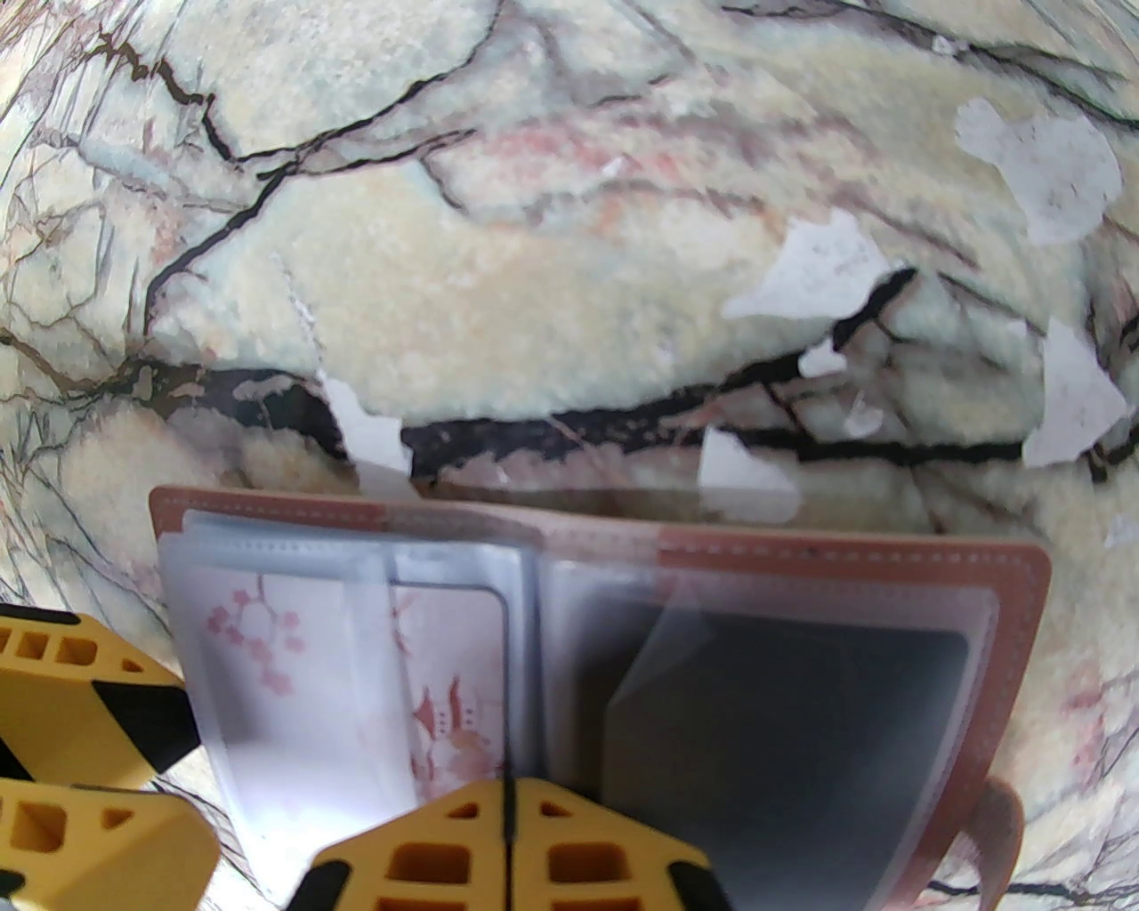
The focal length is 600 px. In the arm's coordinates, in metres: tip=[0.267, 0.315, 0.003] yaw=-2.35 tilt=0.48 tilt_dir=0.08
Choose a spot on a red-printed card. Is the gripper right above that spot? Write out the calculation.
Red-printed card: at (449, 658)
Going straight down, the gripper lands at: (529, 759)
Gap right in the picture ≈ -0.012 m
Gap up in the picture ≈ 0.019 m
Picture right, in the arm's axes = (cos(yaw), sin(yaw)) = (cos(-2.35), sin(-2.35)) = (-0.703, -0.711)
Picture up, in the arm's axes = (-sin(yaw), cos(yaw)) = (0.711, -0.703)
Move = gap right × picture right + gap up × picture up = -0.012 × (-0.703, -0.711) + 0.019 × (0.711, -0.703) = (0.022, -0.005) m
Goal = tip + move = (0.267, 0.315) + (0.022, -0.005) = (0.289, 0.310) m
Distance to move = √(0.022² + (-0.005)²) = 0.023 m
Lined up (within 0.02 m)? 0.023 ≥ 0.02, so no
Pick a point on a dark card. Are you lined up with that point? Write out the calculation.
Dark card: at (784, 713)
Going straight down, the gripper lands at: (529, 759)
Gap right in the picture ≈ 0.038 m
Gap up in the picture ≈ 0.018 m
Picture right, in the arm's axes = (cos(yaw), sin(yaw)) = (cos(-2.35), sin(-2.35)) = (-0.703, -0.711)
Picture up, in the arm's axes = (-sin(yaw), cos(yaw)) = (0.711, -0.703)
Move = gap right × picture right + gap up × picture up = 0.038 × (-0.703, -0.711) + 0.018 × (0.711, -0.703) = (-0.014, -0.040) m
Goal = tip + move = (0.267, 0.315) + (-0.014, -0.040) = (0.253, 0.275) m
Distance to move = √((-0.014)² + (-0.040)²) = 0.042 m
Lined up (within 0.02 m)? 0.042 ≥ 0.02, so no
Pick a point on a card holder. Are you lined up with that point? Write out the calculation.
Card holder: at (845, 556)
Going straight down, the gripper lands at: (529, 759)
Gap right in the picture ≈ 0.043 m
Gap up in the picture ≈ 0.041 m
Picture right, in the arm's axes = (cos(yaw), sin(yaw)) = (cos(-2.35), sin(-2.35)) = (-0.703, -0.711)
Picture up, in the arm's axes = (-sin(yaw), cos(yaw)) = (0.711, -0.703)
Move = gap right × picture right + gap up × picture up = 0.043 × (-0.703, -0.711) + 0.041 × (0.711, -0.703) = (-0.001, -0.059) m
Goal = tip + move = (0.267, 0.315) + (-0.001, -0.059) = (0.266, 0.256) m
Distance to move = √((-0.001)² + (-0.059)²) = 0.059 m
Lined up (within 0.02 m)? 0.059 ≥ 0.02, so no
